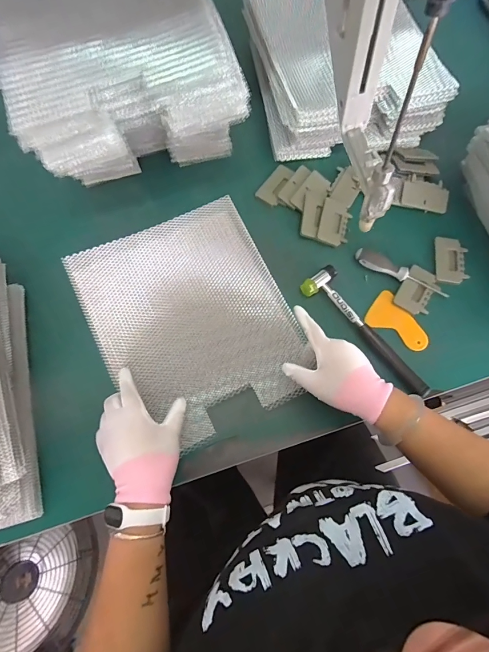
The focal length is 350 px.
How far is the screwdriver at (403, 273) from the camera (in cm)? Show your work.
Edges: (354, 257), (449, 296)
True size across the line of sight ≈ 16.9 cm
Size in the image = √((449 - 354)² + (296 - 257)²) = 103 px
Distance = focal length × true size / size in the image = 350 × 16.9 / 103 = 57.4 cm
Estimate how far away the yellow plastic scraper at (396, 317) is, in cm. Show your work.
Edges: (372, 303), (429, 344)
True size across the line of sight ≈ 11.3 cm
Size in the image = √((429 - 372)² + (344 - 303)²) = 70 px
Distance = focal length × true size / size in the image = 350 × 11.3 / 70 = 56.5 cm
